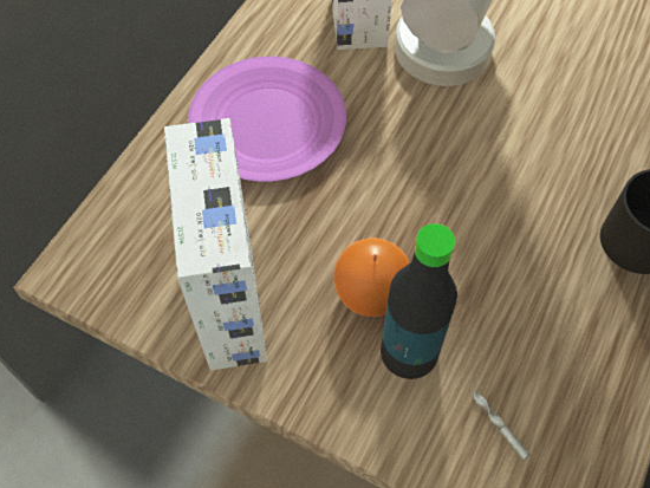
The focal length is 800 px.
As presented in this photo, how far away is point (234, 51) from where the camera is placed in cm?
103.1

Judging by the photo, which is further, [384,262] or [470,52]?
[470,52]

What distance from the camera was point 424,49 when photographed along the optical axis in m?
0.986

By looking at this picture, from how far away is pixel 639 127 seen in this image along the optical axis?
3.181ft

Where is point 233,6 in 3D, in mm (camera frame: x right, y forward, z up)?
(-167, 1466, 433)

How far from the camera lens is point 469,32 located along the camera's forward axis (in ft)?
3.006

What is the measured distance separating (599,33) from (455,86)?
216 millimetres

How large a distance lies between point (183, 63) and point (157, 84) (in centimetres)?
7.6

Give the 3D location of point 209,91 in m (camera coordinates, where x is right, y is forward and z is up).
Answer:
(-0.140, 0.979, 0.186)

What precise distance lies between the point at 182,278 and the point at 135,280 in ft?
0.810

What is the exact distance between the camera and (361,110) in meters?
0.983

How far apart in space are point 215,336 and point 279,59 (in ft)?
1.341

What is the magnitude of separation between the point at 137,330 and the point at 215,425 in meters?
0.629

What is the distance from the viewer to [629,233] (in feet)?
2.712

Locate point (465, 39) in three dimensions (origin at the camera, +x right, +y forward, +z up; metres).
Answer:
(0.162, 0.928, 0.237)

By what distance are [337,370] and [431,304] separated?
0.178 metres

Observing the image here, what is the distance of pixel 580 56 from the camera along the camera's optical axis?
1.026m

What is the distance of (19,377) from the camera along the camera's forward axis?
4.380 feet

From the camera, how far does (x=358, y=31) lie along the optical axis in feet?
3.298
